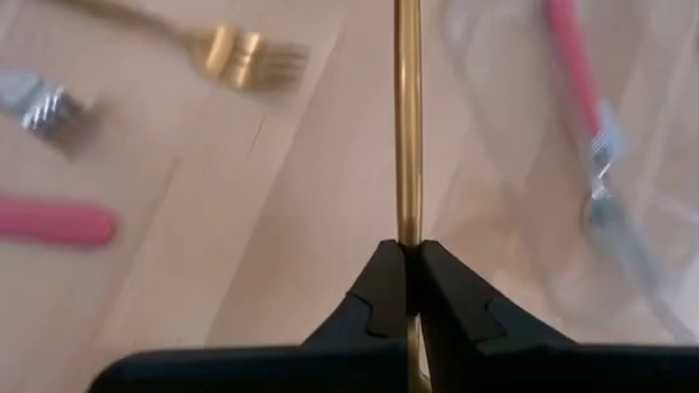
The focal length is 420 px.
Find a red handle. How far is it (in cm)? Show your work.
Pixel: (56, 223)
Edge pixels: (34, 238), (38, 200)
Apparent size = √((38 - 34)² + (238 - 200)²) = 38 px
True size ≈ 1.8 cm
Distance = focal length · true size / apparent size = 420 · 1.8 / 38 = 19.9 cm
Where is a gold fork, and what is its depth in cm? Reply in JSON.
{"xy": [244, 60], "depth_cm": 21.6}
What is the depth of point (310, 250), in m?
0.224
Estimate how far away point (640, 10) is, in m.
0.287
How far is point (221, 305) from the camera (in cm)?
21.1
